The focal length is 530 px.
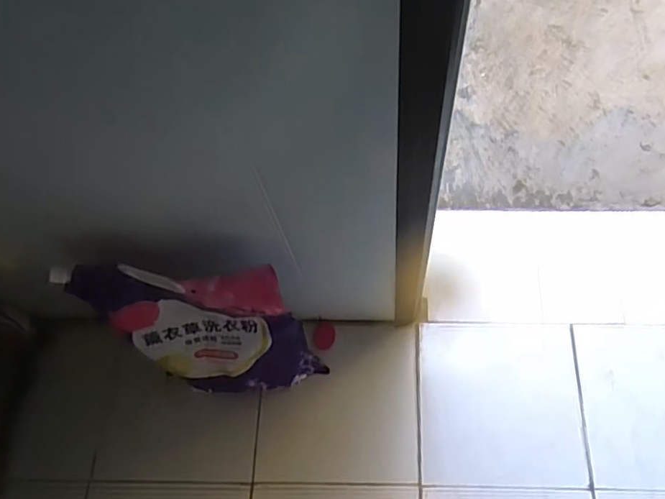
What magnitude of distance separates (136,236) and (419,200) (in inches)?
20.86

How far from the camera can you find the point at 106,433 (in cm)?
109.6

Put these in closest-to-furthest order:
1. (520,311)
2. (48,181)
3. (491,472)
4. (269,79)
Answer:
(48,181) < (269,79) < (491,472) < (520,311)

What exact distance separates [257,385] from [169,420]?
0.193 metres

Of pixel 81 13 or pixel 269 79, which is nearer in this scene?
pixel 81 13

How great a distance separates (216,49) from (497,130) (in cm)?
78.6

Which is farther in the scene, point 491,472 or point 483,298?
point 483,298

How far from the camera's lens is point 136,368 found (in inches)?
43.51

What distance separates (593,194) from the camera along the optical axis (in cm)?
122.1

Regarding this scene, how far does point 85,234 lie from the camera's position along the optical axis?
91.8 centimetres

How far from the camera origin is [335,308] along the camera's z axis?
1130mm

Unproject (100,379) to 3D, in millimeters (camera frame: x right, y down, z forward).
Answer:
(-468, 263, 1112)

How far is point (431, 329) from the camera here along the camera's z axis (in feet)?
3.709

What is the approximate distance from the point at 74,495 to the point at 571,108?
1429mm

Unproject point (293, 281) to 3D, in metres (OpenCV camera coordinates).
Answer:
(-0.077, 0.065, 1.087)

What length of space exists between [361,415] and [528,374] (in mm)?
356

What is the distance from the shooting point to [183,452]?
1.072m

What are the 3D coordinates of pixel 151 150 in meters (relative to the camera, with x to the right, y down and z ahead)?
(-0.283, -0.156, 0.856)

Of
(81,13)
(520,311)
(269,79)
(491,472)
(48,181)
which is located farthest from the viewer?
(520,311)

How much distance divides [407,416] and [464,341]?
198mm

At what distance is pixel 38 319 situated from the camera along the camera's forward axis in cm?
111.8

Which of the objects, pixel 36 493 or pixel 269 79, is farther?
pixel 36 493

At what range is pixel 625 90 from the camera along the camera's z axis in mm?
1334
